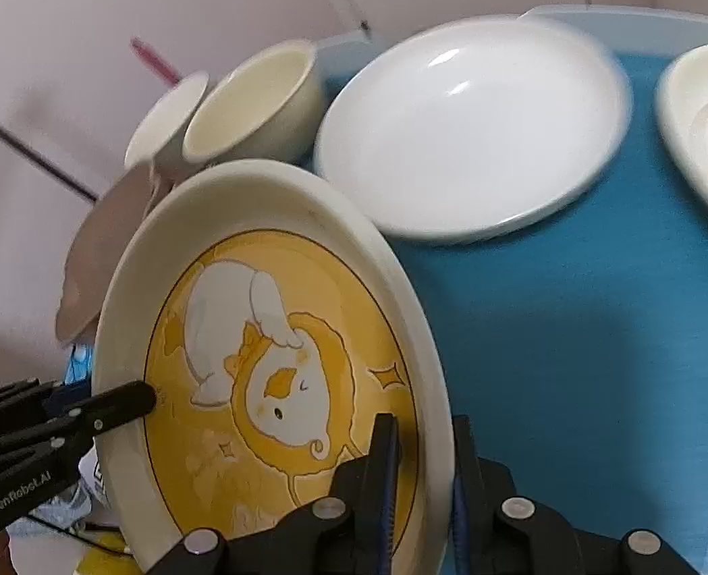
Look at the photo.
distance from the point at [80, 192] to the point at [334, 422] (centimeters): 67
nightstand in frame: NO.
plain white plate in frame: YES.
